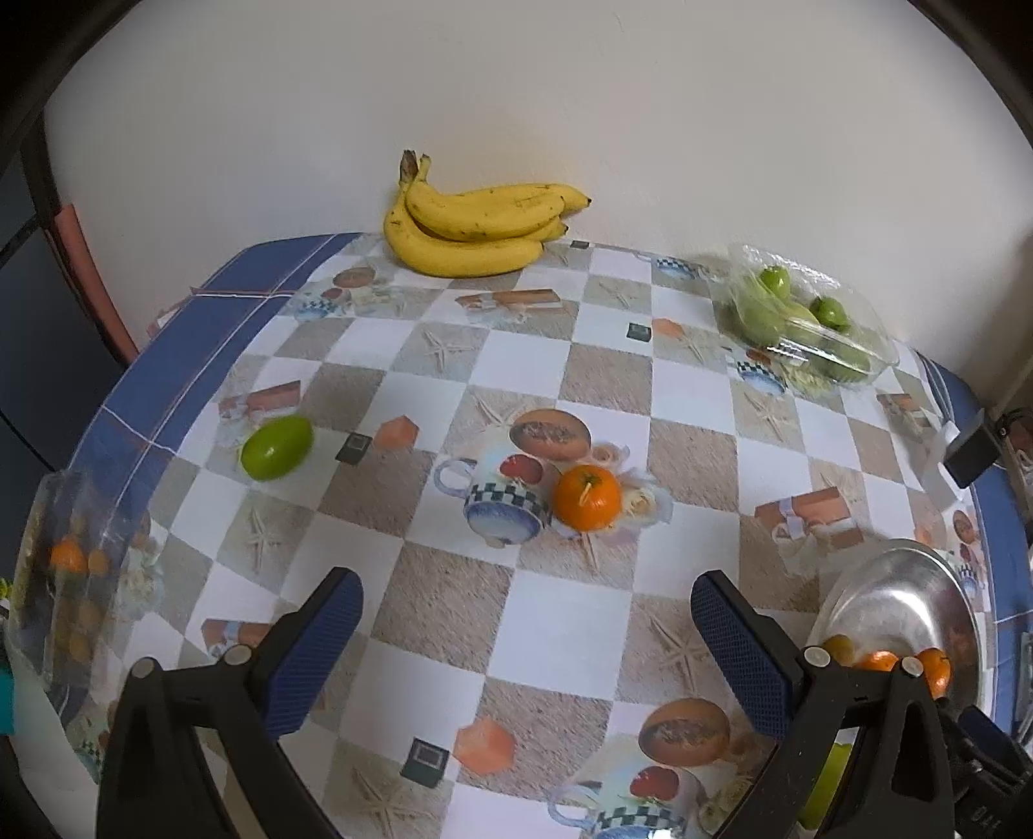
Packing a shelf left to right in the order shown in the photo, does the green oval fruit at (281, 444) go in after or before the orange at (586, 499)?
before

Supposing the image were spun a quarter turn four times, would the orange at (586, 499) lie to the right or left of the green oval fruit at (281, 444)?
right

